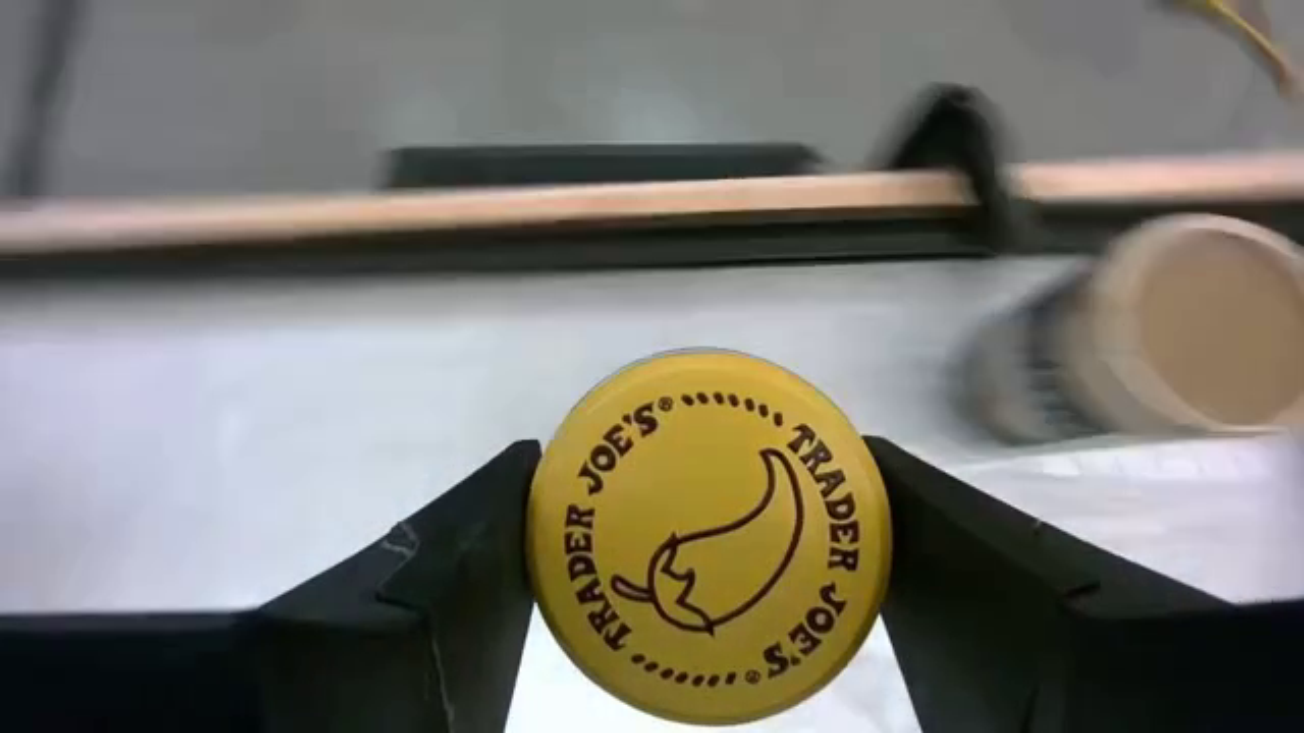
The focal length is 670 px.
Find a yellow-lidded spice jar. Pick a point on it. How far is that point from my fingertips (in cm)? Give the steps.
Where the fingertips would meet: at (712, 478), depth ~ 10.9 cm
Yellow-lidded spice jar: at (708, 534), depth ~ 8.5 cm
Ahead = object depth - fingertip depth = 8.5 - 10.9 = -2.4 cm
Right of the fingertips ~ -0.3 cm
Down from the fingertips ~ 0.3 cm
Straight-line distance = sqrt(ahead**2 + right**2 + down**2) = sqrt((-2.4)**2 + (-0.3)**2 + 0.3**2) = 2.4 cm
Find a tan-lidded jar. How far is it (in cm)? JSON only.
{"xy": [1154, 324], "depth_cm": 17.0}
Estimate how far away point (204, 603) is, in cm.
27.7
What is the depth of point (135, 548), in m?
0.283
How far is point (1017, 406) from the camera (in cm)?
22.5
